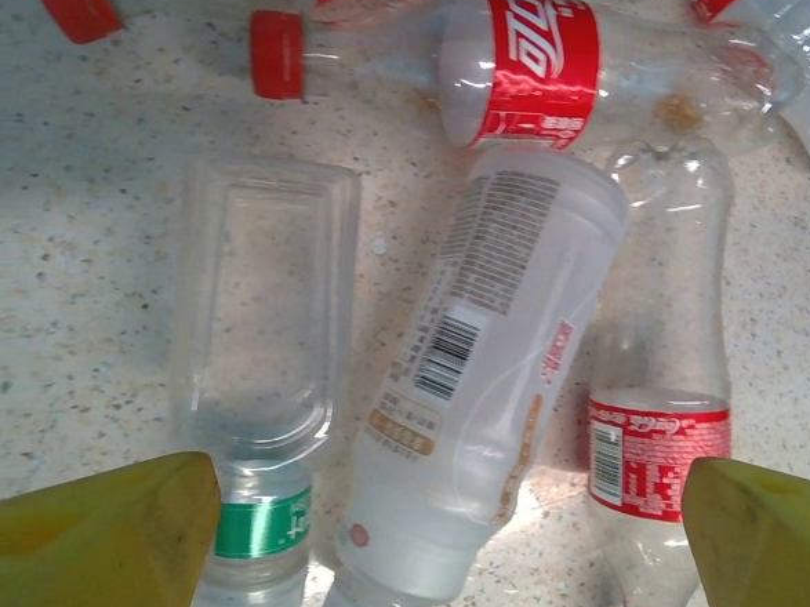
Query: In gripper coordinates, how is the Coca-Cola bottle near x=556, y=73 offset from the fingertips, in cm? Tell me briefly.
Result: 4 cm to the right, 5 cm up and 15 cm forward in the hand's frame.
